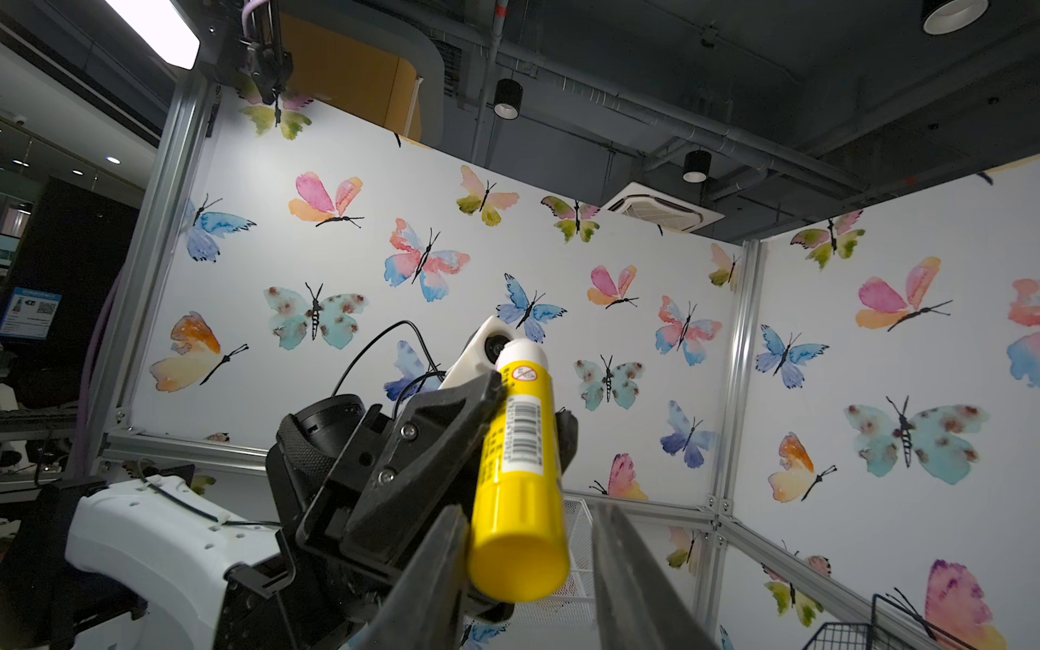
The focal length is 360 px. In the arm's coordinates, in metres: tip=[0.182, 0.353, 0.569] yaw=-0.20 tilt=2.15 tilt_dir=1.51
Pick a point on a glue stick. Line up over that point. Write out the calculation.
Glue stick: at (521, 507)
Where the gripper would land: (525, 530)
Offset right in the image ≈ -0.003 m
Offset up in the image ≈ -0.006 m (measured parallel to the ground, though from here the point appears above the landing spot)
Image right, in the arm's axes = (cos(yaw), sin(yaw)) = (cos(-0.20), sin(-0.20)) = (0.980, -0.199)
Image up, in the arm's axes = (-sin(yaw), cos(yaw)) = (0.199, 0.980)
Move = offset right × image right + offset up × image up = -0.003 × (0.980, -0.199) + (-0.006) × (0.199, 0.980) = (-0.004, -0.005) m
Goal = tip + move = (0.182, 0.353) + (-0.004, -0.005) = (0.178, 0.348) m
Length of the move = √((-0.004)² + (-0.005)²) = 0.006 m
Lined up to begin with (within 0.02 m)? 0.006 < 0.02, so yes
